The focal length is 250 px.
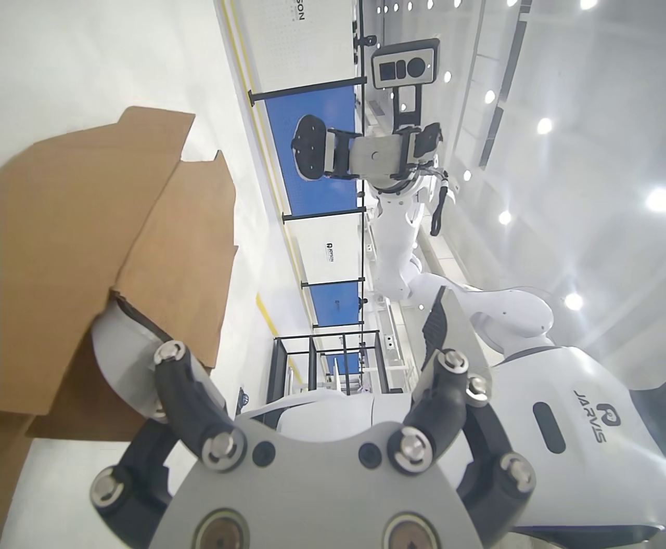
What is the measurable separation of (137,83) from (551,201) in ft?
17.59

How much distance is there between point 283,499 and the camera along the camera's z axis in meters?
0.05

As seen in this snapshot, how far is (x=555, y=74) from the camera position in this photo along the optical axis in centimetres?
317.2

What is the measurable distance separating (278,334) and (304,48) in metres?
2.80

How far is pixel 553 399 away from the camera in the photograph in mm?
342

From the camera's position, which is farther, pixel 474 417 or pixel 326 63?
pixel 326 63

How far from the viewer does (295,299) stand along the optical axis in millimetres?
3834

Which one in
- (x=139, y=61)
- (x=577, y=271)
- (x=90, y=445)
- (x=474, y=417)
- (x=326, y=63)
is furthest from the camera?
(x=577, y=271)

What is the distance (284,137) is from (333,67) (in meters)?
0.81

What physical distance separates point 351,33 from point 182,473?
3.00 metres

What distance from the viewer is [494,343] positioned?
21.63 inches

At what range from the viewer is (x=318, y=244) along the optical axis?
3.79 meters

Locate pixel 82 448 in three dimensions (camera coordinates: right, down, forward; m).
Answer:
(-0.134, 0.096, 0.129)

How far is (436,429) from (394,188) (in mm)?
321

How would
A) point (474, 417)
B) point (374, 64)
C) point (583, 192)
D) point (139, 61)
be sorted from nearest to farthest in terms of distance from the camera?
point (474, 417), point (139, 61), point (374, 64), point (583, 192)

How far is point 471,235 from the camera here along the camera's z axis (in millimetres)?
5527

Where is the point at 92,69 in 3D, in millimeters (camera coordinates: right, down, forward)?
(-150, -140, 148)

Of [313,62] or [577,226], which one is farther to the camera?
[577,226]

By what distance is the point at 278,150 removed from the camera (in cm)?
282.6

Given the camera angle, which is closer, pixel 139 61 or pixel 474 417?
pixel 474 417

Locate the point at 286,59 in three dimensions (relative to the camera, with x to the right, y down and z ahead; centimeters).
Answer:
(-29.0, -204.7, 221.6)

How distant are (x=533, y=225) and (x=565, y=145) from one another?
4.298 ft

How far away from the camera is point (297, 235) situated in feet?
12.13
